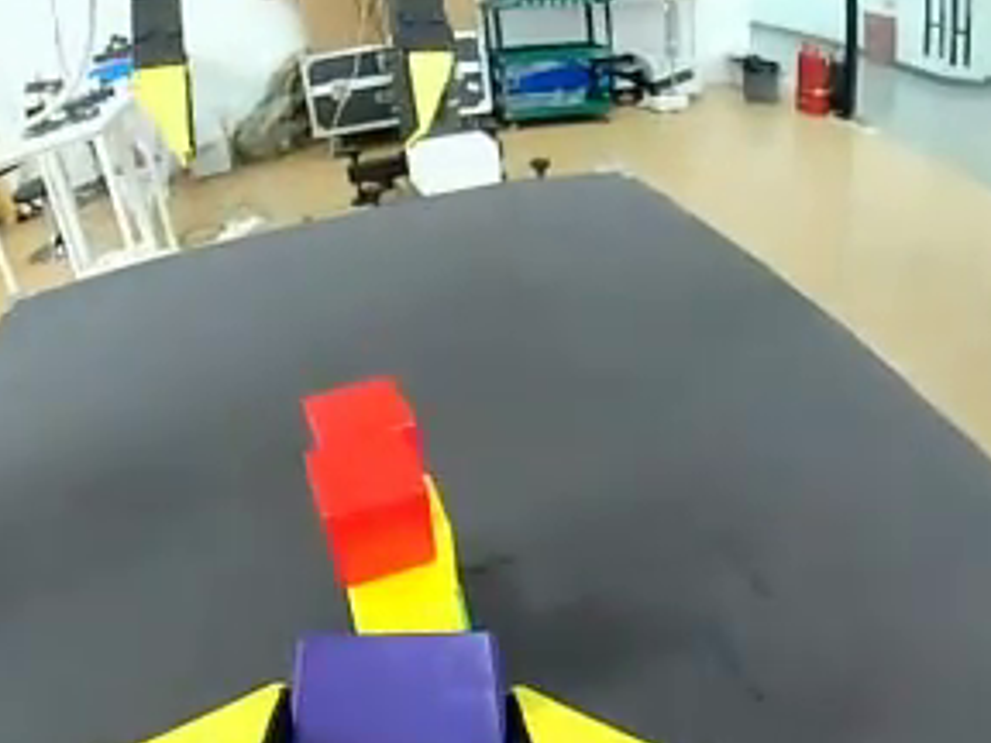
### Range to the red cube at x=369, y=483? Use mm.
Approx. 201 mm.

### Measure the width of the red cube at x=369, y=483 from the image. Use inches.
Approx. 1.2 in.

